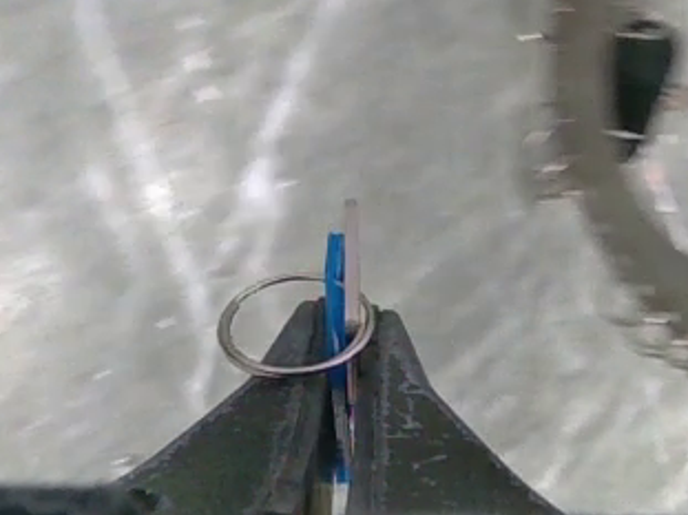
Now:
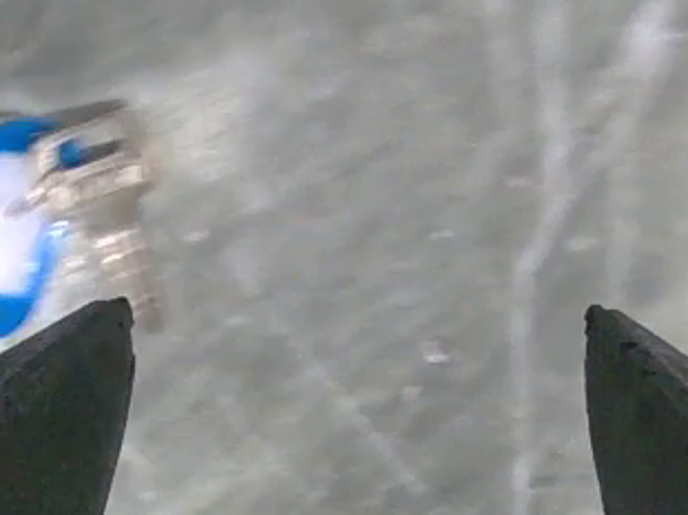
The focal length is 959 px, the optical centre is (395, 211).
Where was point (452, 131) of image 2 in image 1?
[88, 293]
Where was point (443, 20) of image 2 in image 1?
[52, 209]
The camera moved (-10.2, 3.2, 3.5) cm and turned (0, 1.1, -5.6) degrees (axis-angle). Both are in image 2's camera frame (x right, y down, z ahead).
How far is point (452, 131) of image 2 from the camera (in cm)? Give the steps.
Same point in image 1: (88, 293)
Lens distortion: small
With the camera's turn undone = (88, 293) rotated by (0, -1.1, 5.6) degrees = (61, 262)
Parallax in x = 61 - 452 = -391 px
Pixels from centre = 61 - 395 = -334 px
Depth = (focal length × move right - pixels from centre × move ahead) / parallax = (959 × (-10.2) - (-334) × 3.5) / (-391) = (-9781.8 - (-1169)) / (-391) = -8612.8 / (-391) = 22.0 cm
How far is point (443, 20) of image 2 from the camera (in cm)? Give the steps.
Same point in image 1: (52, 209)
Lens distortion: small
With the camera's turn undone = (52, 209) rotated by (0, -1.1, 5.6) degrees = (33, 174)
Parallax in x = 33 - 443 = -410 px
Pixels from centre = 33 - 395 = -362 px
Depth = (focal length × move right - pixels from centre × move ahead) / parallax = (959 × (-10.2) - (-362) × 3.5) / (-410) = (-9781.8 - (-1267)) / (-410) = -8514.8 / (-410) = 20.8 cm
